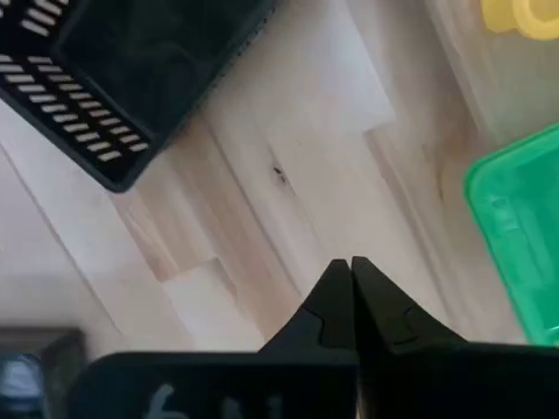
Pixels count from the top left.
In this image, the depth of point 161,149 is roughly 17 cm.
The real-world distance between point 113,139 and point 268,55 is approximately 9 cm.
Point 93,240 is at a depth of 25 cm.
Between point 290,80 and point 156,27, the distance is 8 cm.
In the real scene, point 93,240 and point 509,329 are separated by 27 cm, point to point.
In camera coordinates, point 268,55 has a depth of 21 cm.
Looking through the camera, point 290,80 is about 21 cm away.
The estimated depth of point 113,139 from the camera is 20 cm.
